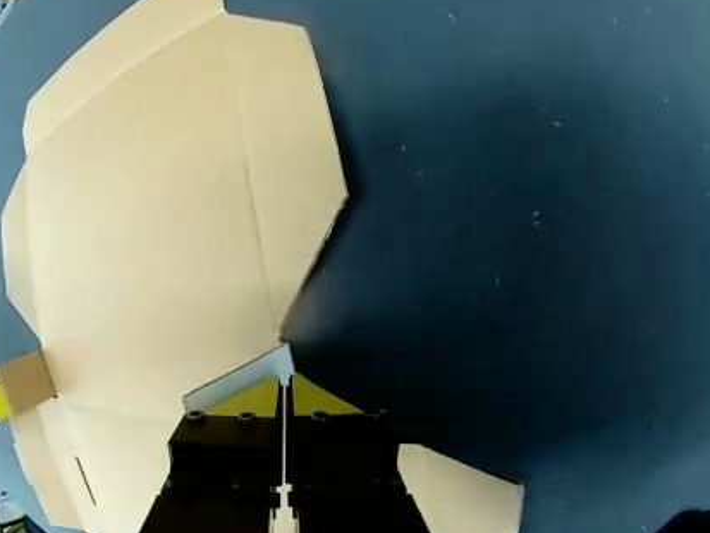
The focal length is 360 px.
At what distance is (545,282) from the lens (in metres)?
0.097

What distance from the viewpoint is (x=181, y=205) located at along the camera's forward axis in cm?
13.0

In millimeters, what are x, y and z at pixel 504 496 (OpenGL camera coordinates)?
(57, -80, -102)

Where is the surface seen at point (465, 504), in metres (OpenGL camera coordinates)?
(0.043, -0.084, -0.105)

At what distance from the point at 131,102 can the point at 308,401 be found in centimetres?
15.6

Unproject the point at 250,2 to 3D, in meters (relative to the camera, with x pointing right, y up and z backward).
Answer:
(-0.038, 0.109, -0.116)

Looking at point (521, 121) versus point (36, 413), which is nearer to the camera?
point (521, 121)

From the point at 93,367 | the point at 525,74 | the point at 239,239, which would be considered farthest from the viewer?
the point at 93,367

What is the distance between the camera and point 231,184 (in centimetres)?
12.2

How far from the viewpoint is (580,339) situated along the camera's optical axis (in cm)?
9.4

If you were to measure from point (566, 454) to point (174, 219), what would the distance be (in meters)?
0.172

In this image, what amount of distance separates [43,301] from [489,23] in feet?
0.915

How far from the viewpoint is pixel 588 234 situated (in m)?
0.092

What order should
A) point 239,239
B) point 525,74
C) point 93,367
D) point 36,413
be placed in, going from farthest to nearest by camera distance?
1. point 36,413
2. point 93,367
3. point 239,239
4. point 525,74

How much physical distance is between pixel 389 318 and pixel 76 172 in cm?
18.1

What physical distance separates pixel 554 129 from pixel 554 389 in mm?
77

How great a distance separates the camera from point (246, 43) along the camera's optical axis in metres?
0.117

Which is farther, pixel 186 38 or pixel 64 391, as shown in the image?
pixel 64 391

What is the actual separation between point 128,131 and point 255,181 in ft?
0.268

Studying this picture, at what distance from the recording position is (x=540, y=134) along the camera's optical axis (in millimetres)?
93

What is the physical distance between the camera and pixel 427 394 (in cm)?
10.9

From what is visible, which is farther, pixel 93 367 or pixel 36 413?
pixel 36 413

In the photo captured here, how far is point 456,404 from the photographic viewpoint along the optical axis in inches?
4.17
